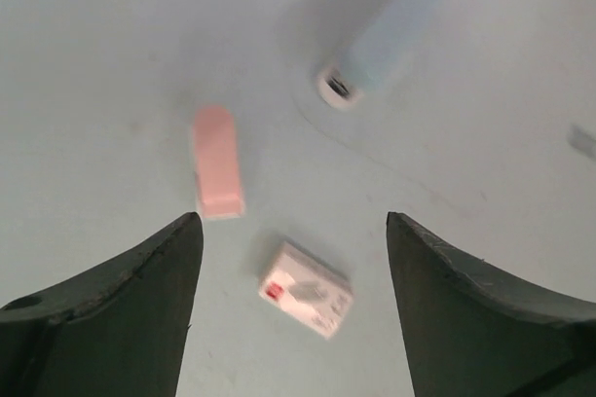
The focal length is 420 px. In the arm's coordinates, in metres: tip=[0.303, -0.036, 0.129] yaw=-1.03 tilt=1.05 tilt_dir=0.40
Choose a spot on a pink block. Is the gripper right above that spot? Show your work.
Pink block: at (219, 196)
Spot straight below the gripper: (251, 230)
Gap right in the picture: about -0.022 m
Gap up in the picture: about 0.018 m
Picture right, in the arm's axes = (cos(yaw), sin(yaw)) = (cos(-1.03), sin(-1.03)) = (0.515, -0.857)
Picture up, in the arm's axes = (-sin(yaw), cos(yaw)) = (0.857, 0.515)
Move = gap right * picture right + gap up * picture up = -0.022 * (0.515, -0.857) + 0.018 * (0.857, 0.515) = (0.004, 0.028) m
Goal = tip + move = (0.303, -0.036) + (0.004, 0.028) = (0.307, -0.008) m
Distance to move = sqrt(0.004^2 + 0.028^2) = 0.028 m
Lined up (within 0.02 m)? 0.028 >= 0.02, so no
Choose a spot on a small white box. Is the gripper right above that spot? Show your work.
Small white box: at (303, 288)
Spot straight below the gripper: (251, 230)
Gap right in the picture: about 0.029 m
Gap up in the picture: about -0.035 m
Picture right, in the arm's axes = (cos(yaw), sin(yaw)) = (cos(-1.03), sin(-1.03)) = (0.515, -0.857)
Picture up, in the arm's axes = (-sin(yaw), cos(yaw)) = (0.857, 0.515)
Move = gap right * picture right + gap up * picture up = 0.029 * (0.515, -0.857) + (-0.035) * (0.857, 0.515) = (-0.015, -0.043) m
Goal = tip + move = (0.303, -0.036) + (-0.015, -0.043) = (0.288, -0.079) m
Distance to move = sqrt((-0.015)^2 + (-0.043)^2) = 0.046 m
Lined up (within 0.02 m)? 0.046 >= 0.02, so no
